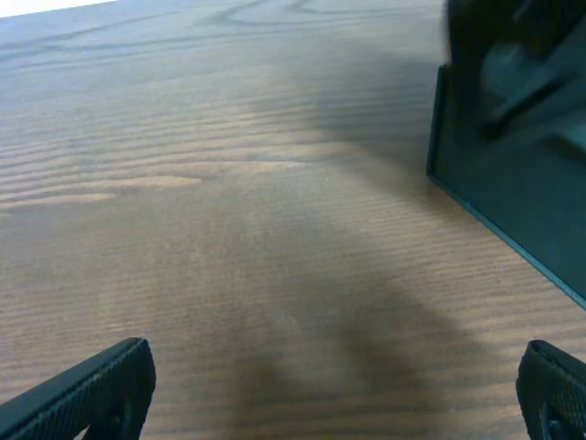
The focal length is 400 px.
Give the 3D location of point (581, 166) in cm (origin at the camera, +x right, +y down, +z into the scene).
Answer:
(12.5, -2.3, 15.9)

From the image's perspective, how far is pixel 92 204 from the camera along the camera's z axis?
292mm

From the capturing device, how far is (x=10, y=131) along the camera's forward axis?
362 mm

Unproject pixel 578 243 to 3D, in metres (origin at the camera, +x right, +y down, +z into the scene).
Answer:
(0.140, 0.012, 0.181)

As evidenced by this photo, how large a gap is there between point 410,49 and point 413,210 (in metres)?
0.191

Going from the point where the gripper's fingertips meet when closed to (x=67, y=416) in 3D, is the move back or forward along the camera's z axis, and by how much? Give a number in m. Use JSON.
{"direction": "back", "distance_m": 0.024}

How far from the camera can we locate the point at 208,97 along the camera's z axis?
353 mm

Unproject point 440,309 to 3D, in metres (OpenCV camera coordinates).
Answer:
(0.079, 0.048, 0.206)

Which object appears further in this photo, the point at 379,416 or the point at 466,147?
the point at 466,147

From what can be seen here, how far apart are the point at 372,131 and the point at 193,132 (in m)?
0.143

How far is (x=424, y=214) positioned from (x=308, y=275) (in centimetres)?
8.3

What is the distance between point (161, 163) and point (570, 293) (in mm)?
283

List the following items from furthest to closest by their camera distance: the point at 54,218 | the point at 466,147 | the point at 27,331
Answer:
the point at 54,218 > the point at 27,331 > the point at 466,147

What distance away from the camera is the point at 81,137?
13.48 inches

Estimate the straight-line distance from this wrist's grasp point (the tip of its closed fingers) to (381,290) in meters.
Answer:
0.130

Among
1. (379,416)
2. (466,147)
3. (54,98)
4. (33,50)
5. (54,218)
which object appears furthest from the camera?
(33,50)

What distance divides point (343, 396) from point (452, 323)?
2.66 inches

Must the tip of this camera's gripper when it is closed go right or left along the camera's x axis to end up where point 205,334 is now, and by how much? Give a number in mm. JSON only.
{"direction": "left", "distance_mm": 55}

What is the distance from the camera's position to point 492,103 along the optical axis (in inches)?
5.73

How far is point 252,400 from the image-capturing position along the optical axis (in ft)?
0.637

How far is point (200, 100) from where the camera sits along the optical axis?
0.352 metres

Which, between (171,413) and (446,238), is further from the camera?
(446,238)

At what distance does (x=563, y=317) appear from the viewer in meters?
0.192

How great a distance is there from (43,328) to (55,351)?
1.9 centimetres

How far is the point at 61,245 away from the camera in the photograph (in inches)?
10.78

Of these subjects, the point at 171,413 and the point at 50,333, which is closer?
the point at 171,413

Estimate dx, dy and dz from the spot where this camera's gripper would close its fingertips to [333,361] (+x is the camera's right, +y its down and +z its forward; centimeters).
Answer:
(1.2, 3.7, 10.4)
